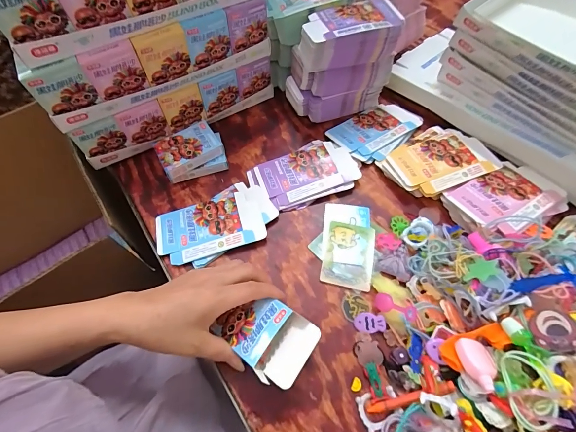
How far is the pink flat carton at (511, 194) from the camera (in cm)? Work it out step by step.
Endpoints: (457, 224), (550, 181)
Physical size ≈ 14.0 cm
Size in pixels = √((550 - 457)² + (224 - 181)²) = 102 px
Focal length ≈ 320 px
Distance from the camera = focal length × physical size / size in pixels = 320 × 14.0 / 102 = 43.9 cm
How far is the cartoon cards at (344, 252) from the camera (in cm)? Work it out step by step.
Endpoints: (354, 225), (345, 288)
Physical size ≈ 8.4 cm
Size in pixels = √((354 - 345)² + (288 - 225)²) = 64 px
Distance from the camera = focal length × physical size / size in pixels = 320 × 8.4 / 64 = 42.0 cm
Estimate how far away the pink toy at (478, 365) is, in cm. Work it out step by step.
Endpoints: (465, 337), (489, 393)
Physical size ≈ 5.9 cm
Size in pixels = √((489 - 465)² + (393 - 337)²) = 61 px
Distance from the camera = focal length × physical size / size in pixels = 320 × 5.9 / 61 = 31.0 cm
